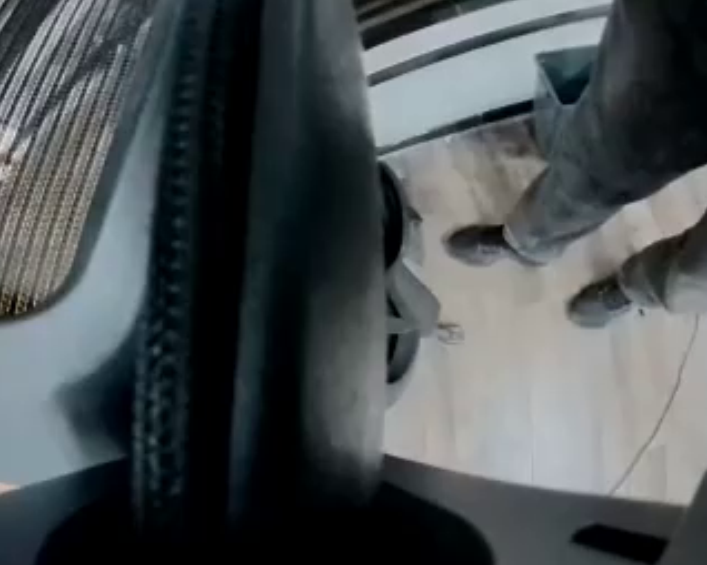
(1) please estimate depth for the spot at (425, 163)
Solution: 110.2 centimeters.
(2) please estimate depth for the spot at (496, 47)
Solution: 86.4 centimeters.
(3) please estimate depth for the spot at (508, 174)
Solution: 102.1 centimeters.
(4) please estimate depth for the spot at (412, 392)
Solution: 99.4 centimeters.
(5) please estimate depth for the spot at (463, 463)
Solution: 91.1 centimeters.
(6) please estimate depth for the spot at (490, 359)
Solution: 95.1 centimeters.
